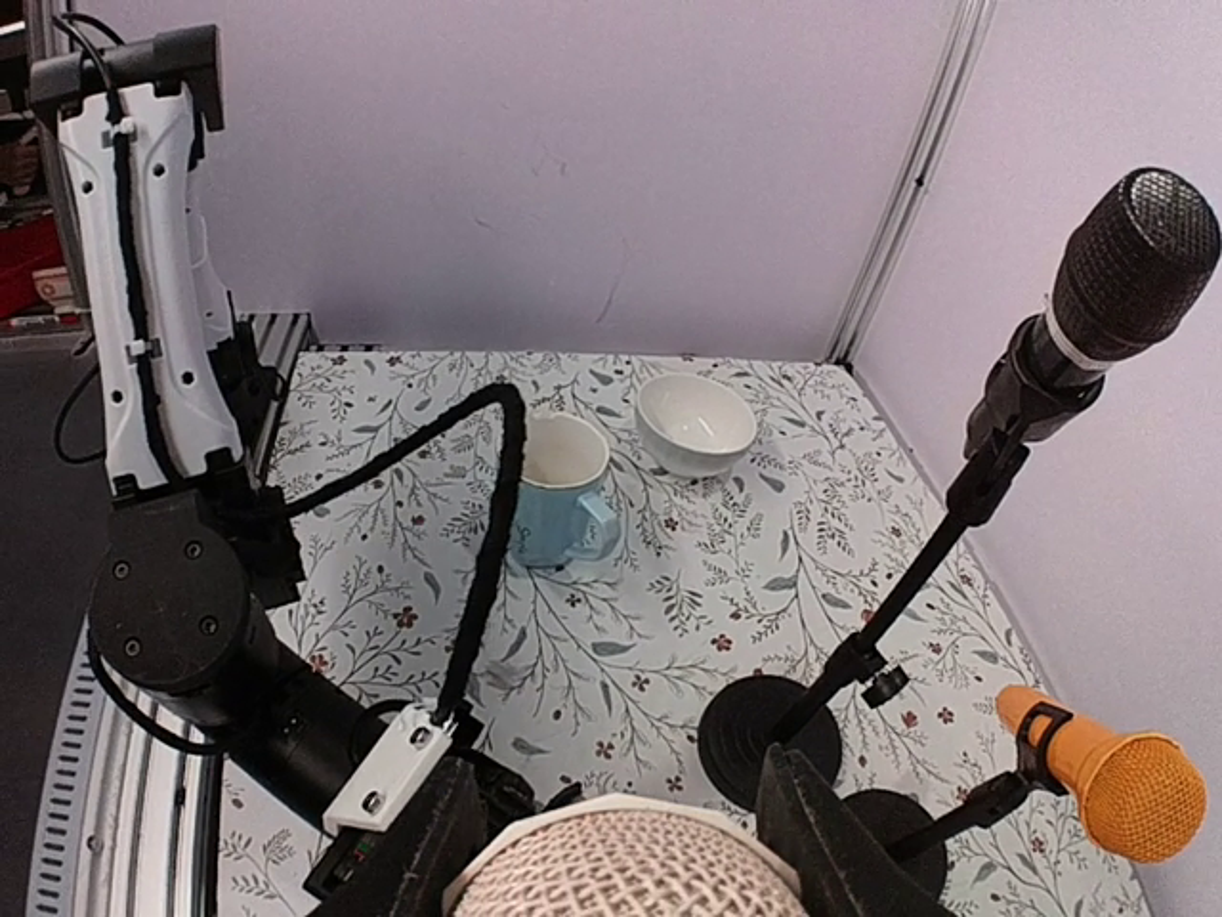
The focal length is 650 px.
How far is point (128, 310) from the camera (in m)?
0.214
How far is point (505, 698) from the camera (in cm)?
42.0
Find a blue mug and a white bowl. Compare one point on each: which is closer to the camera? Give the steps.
Blue mug: pixel (566, 524), depth ~ 47.1 cm
White bowl: pixel (711, 434), depth ~ 61.6 cm
Compare the depths: 47.1 < 61.6
Closer: blue mug
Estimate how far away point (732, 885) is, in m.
0.060
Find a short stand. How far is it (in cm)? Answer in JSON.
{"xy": [898, 820], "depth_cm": 37.0}
